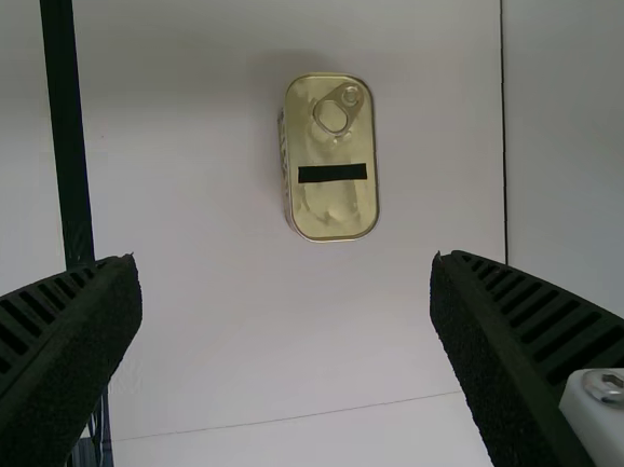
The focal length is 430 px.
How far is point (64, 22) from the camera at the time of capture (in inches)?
10.58

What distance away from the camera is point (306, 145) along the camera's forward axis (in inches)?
10.00

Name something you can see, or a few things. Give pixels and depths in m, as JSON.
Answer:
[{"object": "table", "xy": [208, 303], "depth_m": 0.292}, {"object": "SPAM tin", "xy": [333, 211], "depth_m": 0.258}, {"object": "side wall", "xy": [585, 141], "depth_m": 0.259}]

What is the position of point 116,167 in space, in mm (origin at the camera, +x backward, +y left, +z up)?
(-278, 128, 43)

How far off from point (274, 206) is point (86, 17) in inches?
6.68

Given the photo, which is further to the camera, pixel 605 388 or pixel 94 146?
pixel 94 146

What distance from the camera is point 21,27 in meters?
0.265

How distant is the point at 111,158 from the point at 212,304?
4.62 inches

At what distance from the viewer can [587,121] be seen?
257 millimetres

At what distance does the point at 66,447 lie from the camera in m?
0.078

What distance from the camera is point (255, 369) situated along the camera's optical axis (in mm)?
300

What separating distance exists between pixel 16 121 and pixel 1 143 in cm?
1.7

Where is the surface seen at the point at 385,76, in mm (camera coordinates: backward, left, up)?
(-306, -53, 114)

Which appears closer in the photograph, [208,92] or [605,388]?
[605,388]

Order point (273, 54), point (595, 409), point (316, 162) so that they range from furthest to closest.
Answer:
point (273, 54) > point (316, 162) > point (595, 409)

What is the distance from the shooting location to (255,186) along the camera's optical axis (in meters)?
0.294

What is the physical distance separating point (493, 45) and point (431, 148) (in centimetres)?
9.4

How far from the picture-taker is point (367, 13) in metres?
0.302
